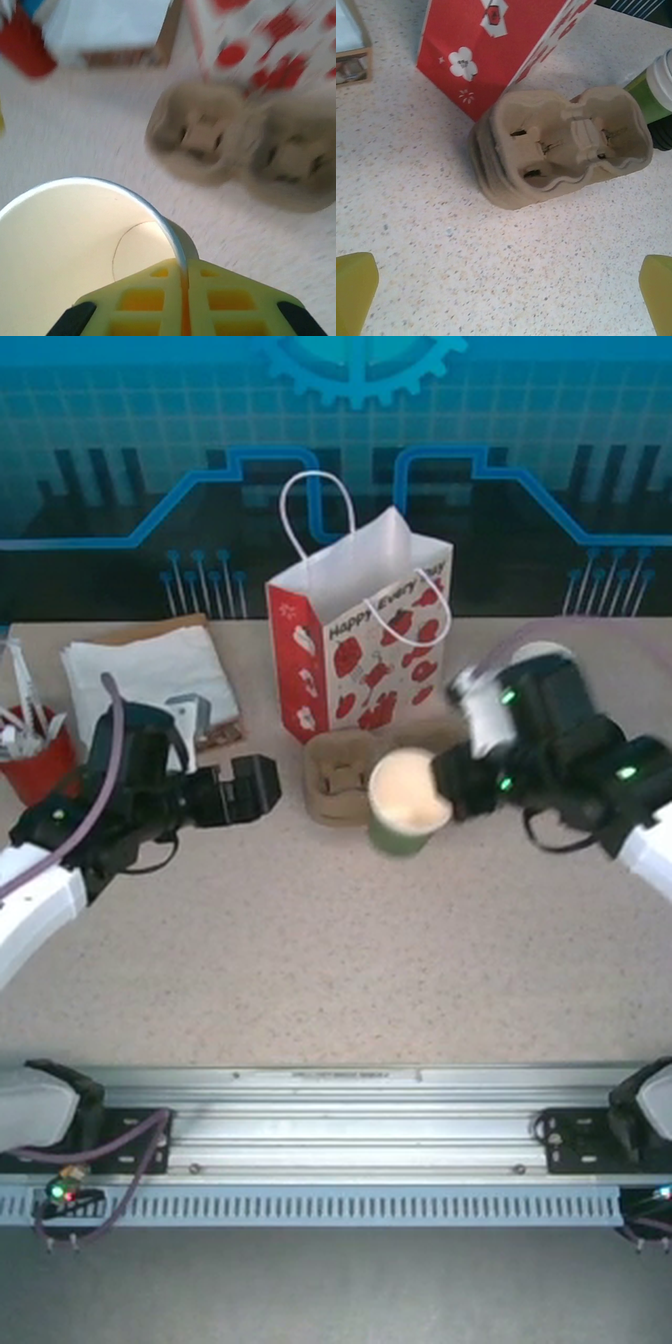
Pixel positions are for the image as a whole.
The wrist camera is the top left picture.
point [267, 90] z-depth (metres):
0.373
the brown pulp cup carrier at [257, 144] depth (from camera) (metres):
0.272
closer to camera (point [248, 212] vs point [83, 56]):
point [248, 212]
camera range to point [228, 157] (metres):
0.284
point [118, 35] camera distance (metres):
0.486
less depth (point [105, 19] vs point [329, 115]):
point [329, 115]
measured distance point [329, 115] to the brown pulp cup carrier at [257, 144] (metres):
0.074
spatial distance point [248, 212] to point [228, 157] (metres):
0.102
